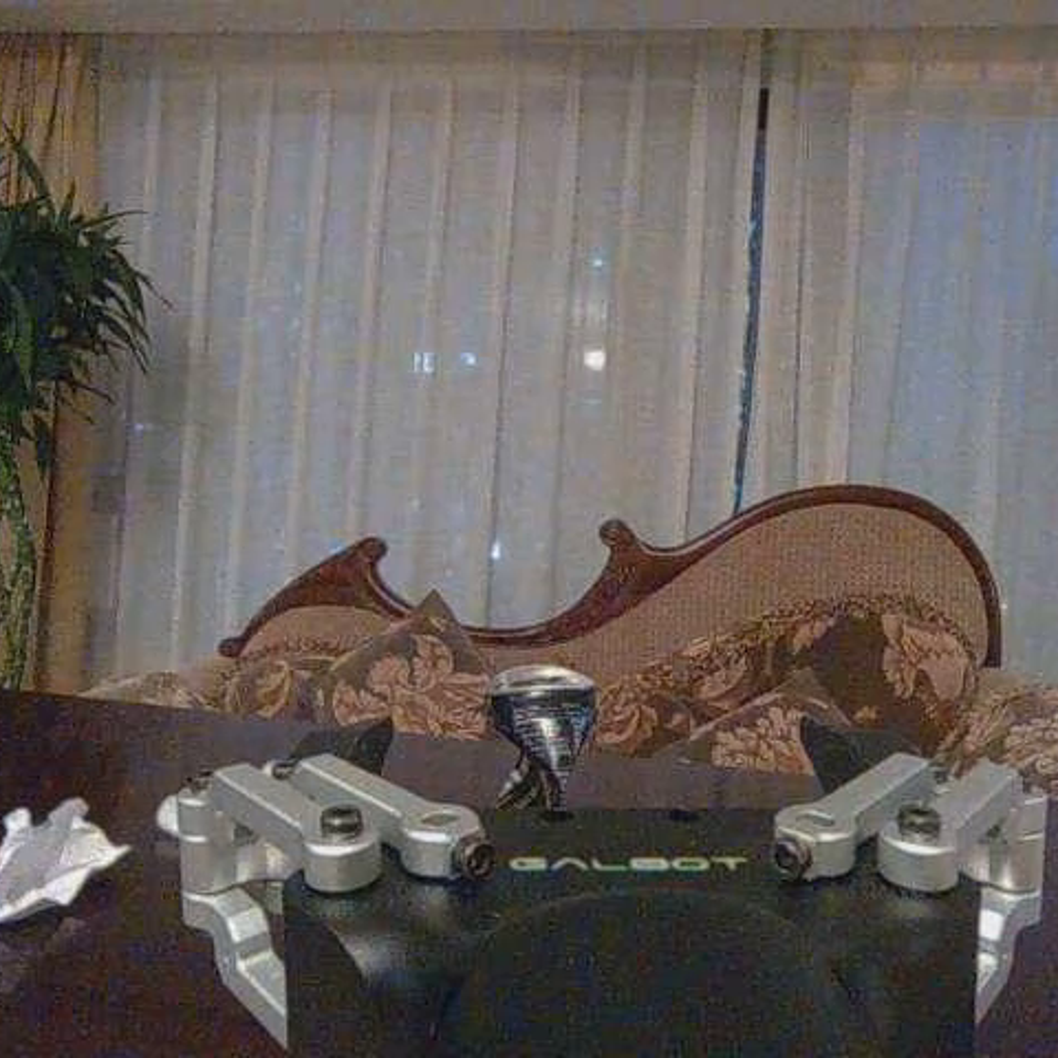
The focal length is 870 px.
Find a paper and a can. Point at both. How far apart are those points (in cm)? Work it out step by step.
Paper: at (45, 860), depth ≈ 37.7 cm
Can: at (541, 721), depth ≈ 39.5 cm
Difference across the image ≈ 22.7 cm
Depth difference = 39.5 − 37.7 = 1.8 cm
Total distance = √(difference across the image² + depth difference²) = √(22.7² + 1.8²) = 22.8 cm
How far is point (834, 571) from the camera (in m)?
1.789
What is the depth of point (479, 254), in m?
2.584
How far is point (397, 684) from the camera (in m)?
1.612
